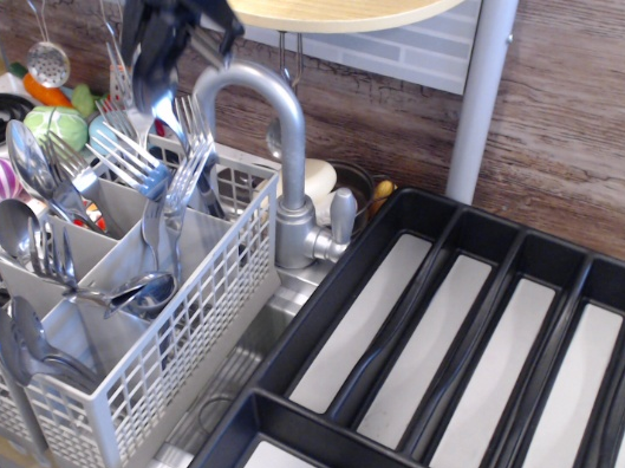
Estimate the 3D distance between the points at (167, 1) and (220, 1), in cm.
3.3
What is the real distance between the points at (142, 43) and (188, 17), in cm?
5.1
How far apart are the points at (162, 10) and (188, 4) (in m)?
0.015
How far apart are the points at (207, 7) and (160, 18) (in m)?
0.030
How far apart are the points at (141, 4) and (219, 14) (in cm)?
4.9
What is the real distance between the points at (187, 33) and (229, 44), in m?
0.028
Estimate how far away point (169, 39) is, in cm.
41.0
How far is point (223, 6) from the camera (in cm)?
40.0
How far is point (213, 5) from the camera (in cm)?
39.7
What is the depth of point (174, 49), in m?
0.442
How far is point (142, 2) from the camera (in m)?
0.408
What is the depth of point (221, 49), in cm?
40.5
